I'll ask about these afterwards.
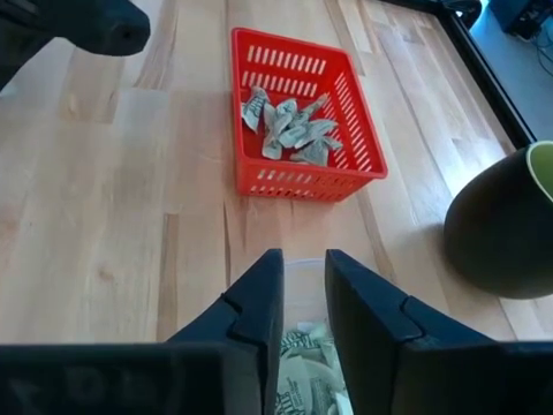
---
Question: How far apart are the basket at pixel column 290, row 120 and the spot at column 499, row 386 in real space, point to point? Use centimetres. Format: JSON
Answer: {"result_cm": 31.0}

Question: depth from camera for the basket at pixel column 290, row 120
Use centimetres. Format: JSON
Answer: {"result_cm": 33.3}

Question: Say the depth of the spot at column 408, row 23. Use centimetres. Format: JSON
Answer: {"result_cm": 56.0}

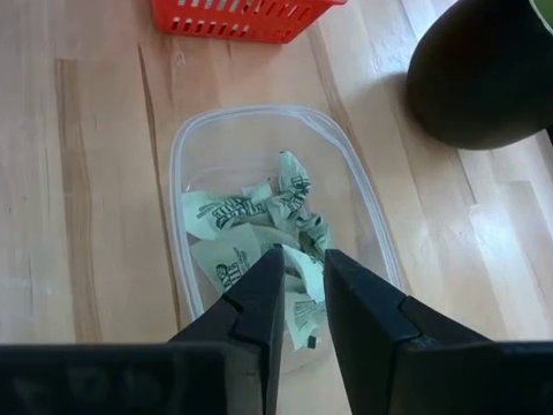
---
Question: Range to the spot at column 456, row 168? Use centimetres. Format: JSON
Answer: {"result_cm": 28.9}

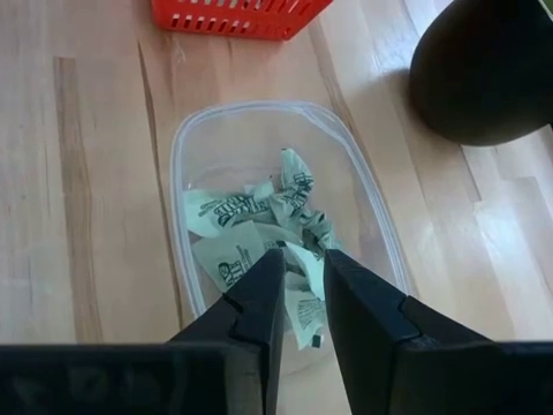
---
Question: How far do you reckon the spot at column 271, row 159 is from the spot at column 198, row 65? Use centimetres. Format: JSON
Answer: {"result_cm": 7.2}

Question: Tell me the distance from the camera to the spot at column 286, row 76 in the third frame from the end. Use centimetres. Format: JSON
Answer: {"result_cm": 36.0}

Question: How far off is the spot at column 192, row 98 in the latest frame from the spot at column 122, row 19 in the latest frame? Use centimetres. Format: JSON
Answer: {"result_cm": 6.1}

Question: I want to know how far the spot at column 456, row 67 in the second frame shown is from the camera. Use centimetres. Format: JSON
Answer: {"result_cm": 23.0}

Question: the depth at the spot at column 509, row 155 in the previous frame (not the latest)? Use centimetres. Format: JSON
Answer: {"result_cm": 32.0}

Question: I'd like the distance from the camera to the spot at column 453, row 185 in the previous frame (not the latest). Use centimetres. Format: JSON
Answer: {"result_cm": 28.2}

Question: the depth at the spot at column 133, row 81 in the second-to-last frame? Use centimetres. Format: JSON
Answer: {"result_cm": 20.8}

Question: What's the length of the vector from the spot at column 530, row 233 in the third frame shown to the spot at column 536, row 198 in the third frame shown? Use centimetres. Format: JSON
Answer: {"result_cm": 3.5}

